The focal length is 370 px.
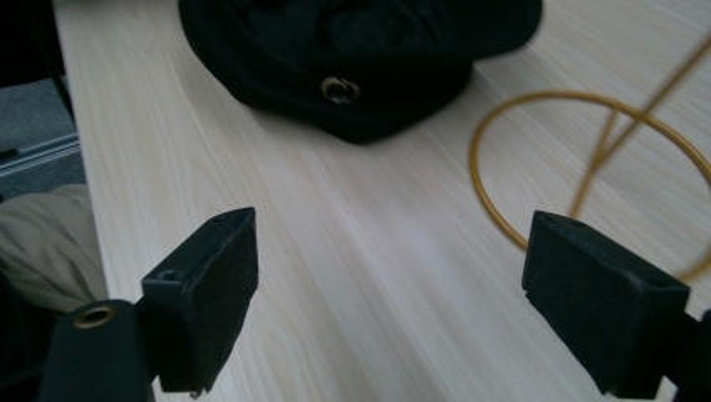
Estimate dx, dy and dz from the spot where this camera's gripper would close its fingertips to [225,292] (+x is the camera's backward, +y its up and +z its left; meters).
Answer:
(0.035, -0.013, 0.036)

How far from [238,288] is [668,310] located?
84 mm

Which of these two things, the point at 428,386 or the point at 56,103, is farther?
the point at 56,103

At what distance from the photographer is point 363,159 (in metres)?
0.26

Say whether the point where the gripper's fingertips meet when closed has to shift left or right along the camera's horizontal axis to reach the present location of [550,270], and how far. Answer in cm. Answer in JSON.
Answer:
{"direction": "right", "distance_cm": 3.7}

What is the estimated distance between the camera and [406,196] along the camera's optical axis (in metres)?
0.24

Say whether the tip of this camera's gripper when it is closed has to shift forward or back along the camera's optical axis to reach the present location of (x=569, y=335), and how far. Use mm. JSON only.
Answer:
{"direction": "back", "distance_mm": 32}

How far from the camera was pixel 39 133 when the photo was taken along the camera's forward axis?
108.3 cm

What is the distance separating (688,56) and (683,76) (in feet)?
0.10

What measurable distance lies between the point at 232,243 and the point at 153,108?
10.31 inches

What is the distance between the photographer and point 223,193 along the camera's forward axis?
0.24m

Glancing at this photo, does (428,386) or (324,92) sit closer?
(428,386)

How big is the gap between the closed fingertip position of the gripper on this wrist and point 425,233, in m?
0.12

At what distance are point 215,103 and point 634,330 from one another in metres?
0.29

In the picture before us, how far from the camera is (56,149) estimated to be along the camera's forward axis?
1.05 m

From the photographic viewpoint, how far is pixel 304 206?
236 millimetres

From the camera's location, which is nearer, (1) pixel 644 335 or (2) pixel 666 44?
(1) pixel 644 335

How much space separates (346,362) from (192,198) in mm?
145

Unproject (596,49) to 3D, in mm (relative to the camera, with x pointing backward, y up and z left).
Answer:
(-319, 134, -213)

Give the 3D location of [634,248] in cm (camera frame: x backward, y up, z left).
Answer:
(-21.7, -2.9, -16.8)

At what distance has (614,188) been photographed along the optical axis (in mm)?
240

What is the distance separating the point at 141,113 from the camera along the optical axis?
286mm

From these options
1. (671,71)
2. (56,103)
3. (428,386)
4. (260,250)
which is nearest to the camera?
(428,386)

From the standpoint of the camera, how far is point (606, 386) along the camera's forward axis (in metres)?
0.07

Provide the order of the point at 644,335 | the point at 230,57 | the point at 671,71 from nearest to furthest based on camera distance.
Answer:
the point at 644,335 → the point at 230,57 → the point at 671,71

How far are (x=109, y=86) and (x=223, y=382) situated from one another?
0.868 ft

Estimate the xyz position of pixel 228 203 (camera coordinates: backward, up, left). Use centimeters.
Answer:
(-23.8, -0.2, 8.2)
